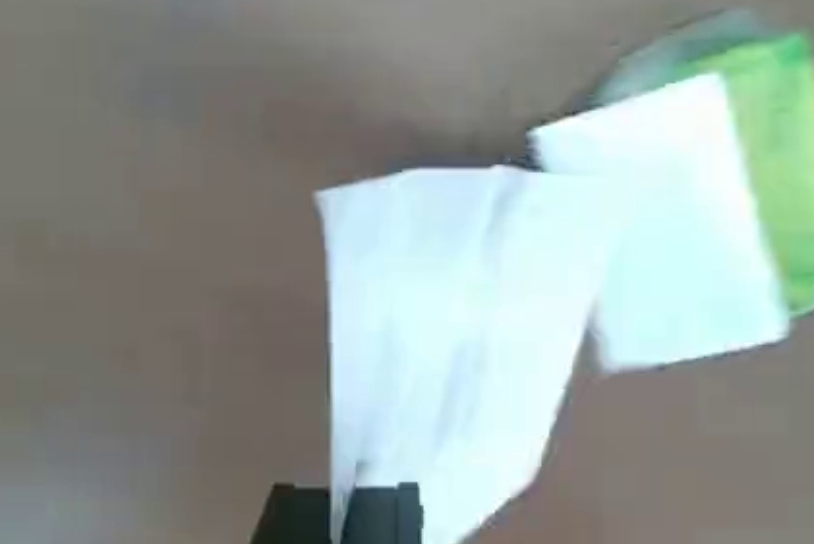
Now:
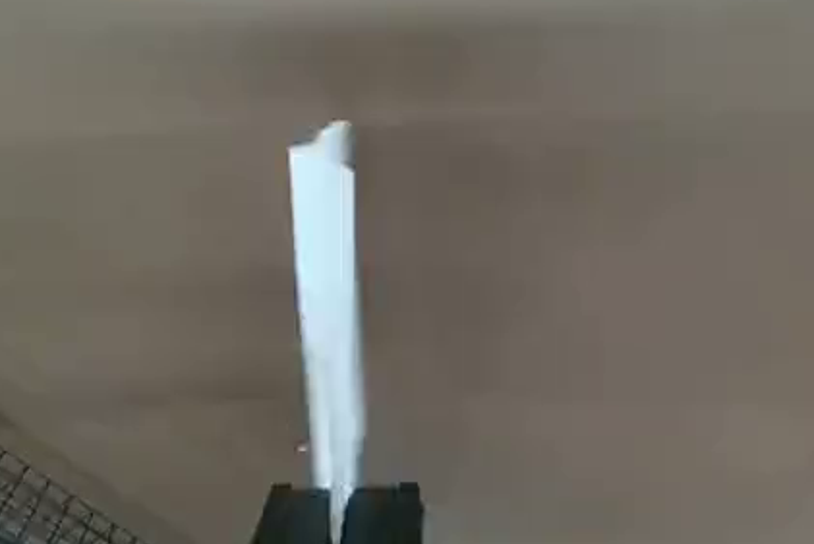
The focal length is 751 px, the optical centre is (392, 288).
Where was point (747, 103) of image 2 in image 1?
[264, 329]
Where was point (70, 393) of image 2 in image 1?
out of view
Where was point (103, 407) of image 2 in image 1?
out of view
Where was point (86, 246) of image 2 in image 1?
out of view
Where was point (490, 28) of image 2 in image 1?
[92, 212]
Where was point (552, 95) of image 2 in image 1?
[127, 273]
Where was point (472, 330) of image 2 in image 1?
[33, 417]
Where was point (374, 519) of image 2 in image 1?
on the gripper
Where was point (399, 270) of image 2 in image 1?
out of view
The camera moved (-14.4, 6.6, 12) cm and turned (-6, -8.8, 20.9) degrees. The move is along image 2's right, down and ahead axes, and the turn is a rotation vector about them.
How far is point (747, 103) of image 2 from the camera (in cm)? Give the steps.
In image 1: (264, 329)
Lens distortion: small
Corrected for the turn = (264, 329) rotated by (6, 8.8, -20.9) degrees = (387, 273)
Shift in x = 387 - 747 = -360 px
Pixels from centre = 387 - 392 = -5 px
Depth = (focal length * move right - pixels from centre * move ahead) / shift = (751 * (-14.4) - (-5) * 12) / (-360) = (-10814.4 - (-60)) / (-360) = -10754.4 / (-360) = 29.9 cm
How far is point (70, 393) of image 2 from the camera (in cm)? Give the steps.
In image 1: out of view, so can't triangulate
Estimated depth: about 35.3 cm
